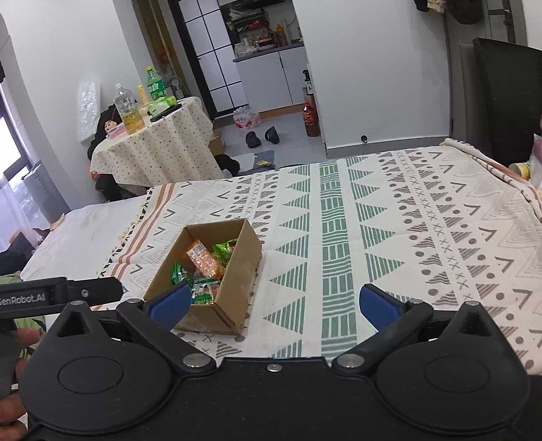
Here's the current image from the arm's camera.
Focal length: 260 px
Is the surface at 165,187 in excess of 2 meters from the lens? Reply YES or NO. NO
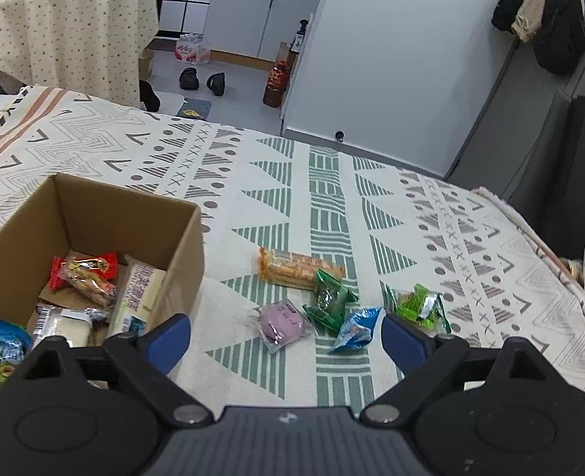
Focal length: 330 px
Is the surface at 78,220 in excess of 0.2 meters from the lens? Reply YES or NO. YES
